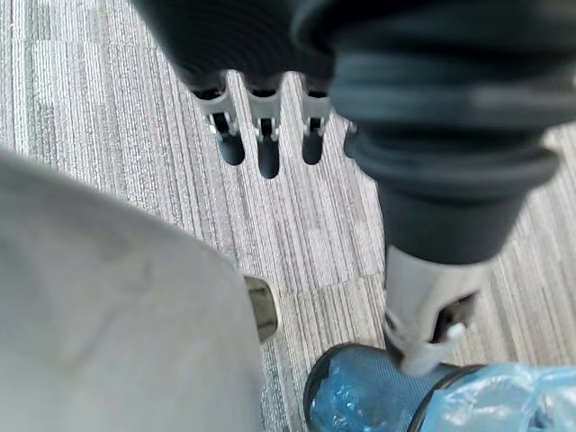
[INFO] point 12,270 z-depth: 0.10 metres
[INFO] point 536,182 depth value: 0.05 metres
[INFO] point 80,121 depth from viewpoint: 0.40 metres
